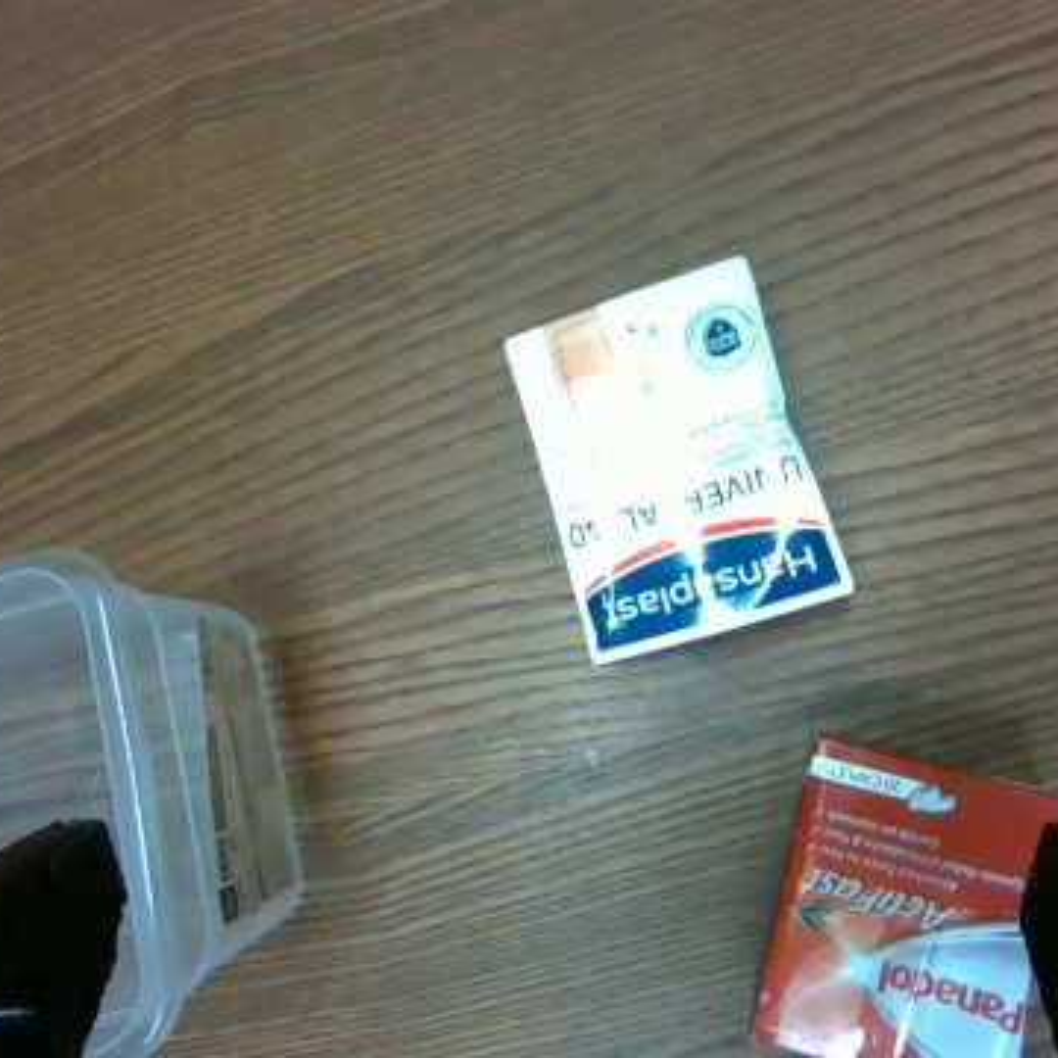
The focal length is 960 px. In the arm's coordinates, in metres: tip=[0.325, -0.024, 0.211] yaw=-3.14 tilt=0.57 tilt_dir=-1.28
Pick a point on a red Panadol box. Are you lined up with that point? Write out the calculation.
Red Panadol box: at (921, 912)
Where the gripper would land: (681, 713)
Gap right in the picture ≈ 0.068 m
Gap up in the picture ≈ -0.050 m
Picture right, in the arm's axes = (cos(yaw), sin(yaw)) = (cos(-3.14), sin(-3.14)) = (-1.000, -0.002)
Picture up, in the arm's axes = (-sin(yaw), cos(yaw)) = (0.002, -1.000)
Move = gap right · picture right + gap up · picture up = 0.068 · (-1.000, -0.002) + (-0.050) · (0.002, -1.000) = (-0.068, 0.050) m
Target = tip + move = (0.325, -0.024) + (-0.068, 0.050) = (0.257, 0.026) m
Length of the move = √((-0.068)² + 0.050²) = 0.084 m
Lined up (within 0.02 m)? 0.084 ≥ 0.02, so no
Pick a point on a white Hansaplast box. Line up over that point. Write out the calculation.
White Hansaplast box: at (680, 471)
Where the gripper would land: (681, 713)
Gap right in the picture ≈ 0.002 m
Gap up in the picture ≈ 0.074 m
Picture right, in the arm's axes = (cos(yaw), sin(yaw)) = (cos(-3.14), sin(-3.14)) = (-1.000, -0.002)
Picture up, in the arm's axes = (-sin(yaw), cos(yaw)) = (0.002, -1.000)
Move = gap right · picture right + gap up · picture up = 0.002 · (-1.000, -0.002) + 0.074 · (0.002, -1.000) = (-0.002, -0.074) m
Target = tip + move = (0.325, -0.024) + (-0.002, -0.074) = (0.323, -0.098) m
Length of the move = √((-0.002)² + (-0.074)²) = 0.074 m
Lined up to begin with (within 0.02 m)? 0.074 ≥ 0.02, so no
